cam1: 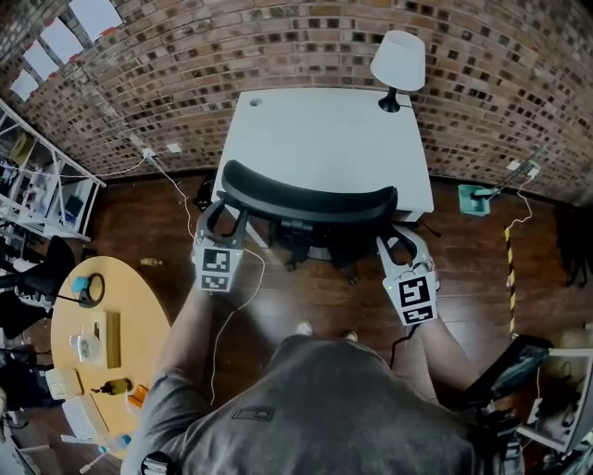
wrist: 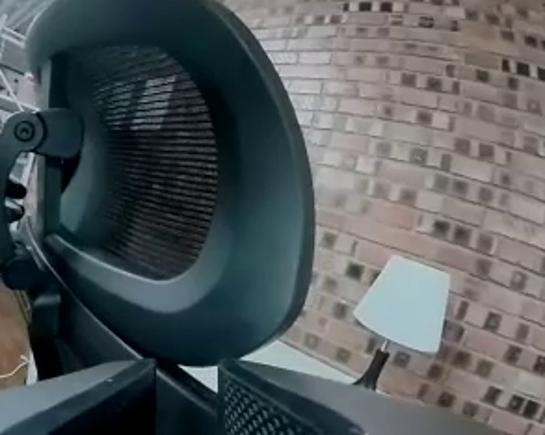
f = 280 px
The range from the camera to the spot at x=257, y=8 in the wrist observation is 105.3 centimetres.
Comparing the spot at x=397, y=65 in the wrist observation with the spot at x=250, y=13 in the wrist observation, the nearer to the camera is the spot at x=397, y=65 in the wrist observation.
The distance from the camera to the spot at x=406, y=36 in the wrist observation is 83.3 centimetres.
